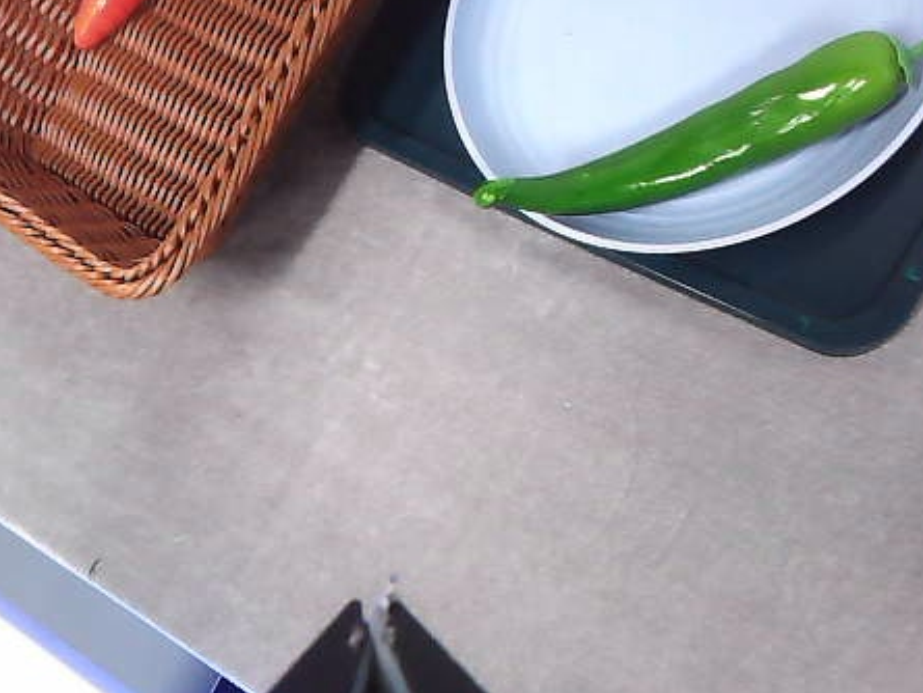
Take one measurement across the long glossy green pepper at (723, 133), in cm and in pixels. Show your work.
Physical span ≈ 3.0 cm
Endpoints: (712, 104), (741, 175)
Span in the image = √((741 - 712)² + (175 - 104)²) = 77 px
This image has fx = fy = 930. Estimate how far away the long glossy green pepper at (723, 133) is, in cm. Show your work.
Depth = focal length · physical span / span in the image = 930 · 3.0 / 77 = 36.2 cm
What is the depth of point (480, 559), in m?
0.396
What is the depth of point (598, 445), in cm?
38.8
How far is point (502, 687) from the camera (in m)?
0.385
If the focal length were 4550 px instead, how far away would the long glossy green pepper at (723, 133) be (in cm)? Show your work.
Depth = focal length · physical span / span in the image = 4550 · 3.0 / 77 = 177.3 cm
